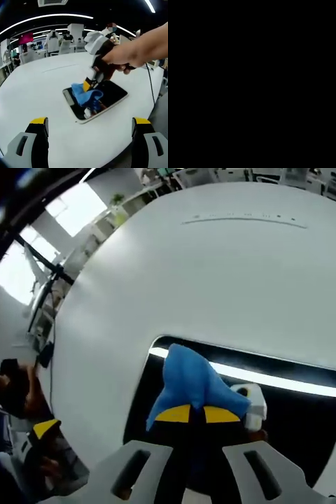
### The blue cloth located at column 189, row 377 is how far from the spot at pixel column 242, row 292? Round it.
12 cm.

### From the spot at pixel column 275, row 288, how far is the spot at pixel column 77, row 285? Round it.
58 cm.

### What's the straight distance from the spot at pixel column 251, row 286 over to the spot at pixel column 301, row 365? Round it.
11 cm.

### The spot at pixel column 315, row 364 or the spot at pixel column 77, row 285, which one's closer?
The spot at pixel column 315, row 364.

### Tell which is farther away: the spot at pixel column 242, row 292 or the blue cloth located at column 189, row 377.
The spot at pixel column 242, row 292.

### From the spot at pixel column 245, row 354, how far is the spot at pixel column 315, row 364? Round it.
8 cm.

